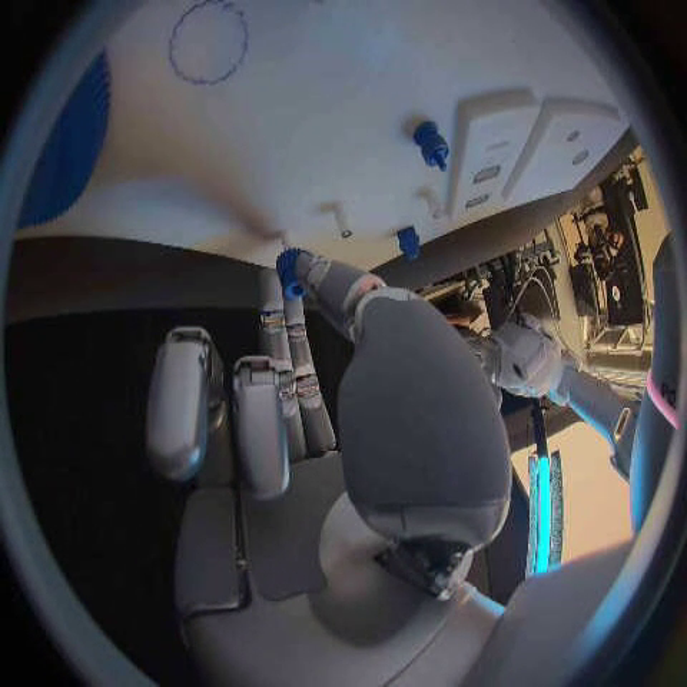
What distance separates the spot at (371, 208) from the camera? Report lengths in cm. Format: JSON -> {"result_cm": 13.3}
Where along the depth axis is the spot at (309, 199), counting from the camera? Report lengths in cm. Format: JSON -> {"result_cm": 10.6}
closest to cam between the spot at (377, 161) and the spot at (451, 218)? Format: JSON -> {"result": "spot at (377, 161)"}
